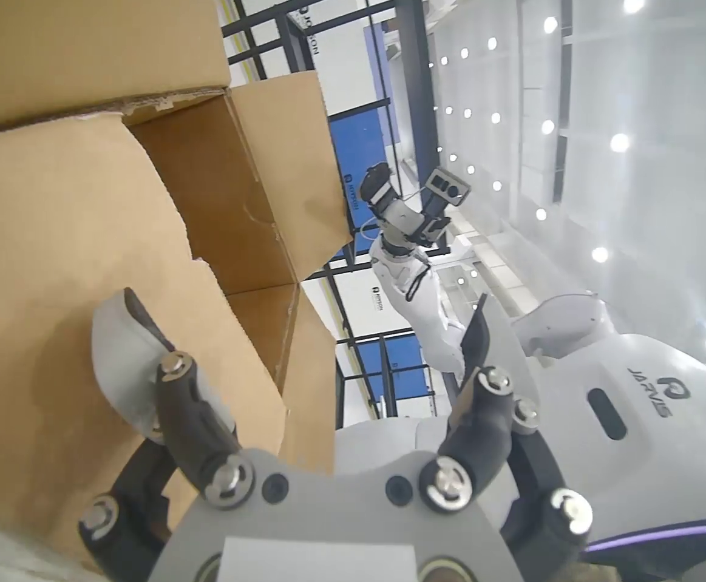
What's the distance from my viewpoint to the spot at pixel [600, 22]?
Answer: about 349.1cm
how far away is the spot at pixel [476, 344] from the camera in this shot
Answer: about 10.7cm
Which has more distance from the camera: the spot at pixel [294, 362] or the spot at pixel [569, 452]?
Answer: the spot at pixel [569, 452]
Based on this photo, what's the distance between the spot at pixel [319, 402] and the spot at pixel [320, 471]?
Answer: about 7.0cm
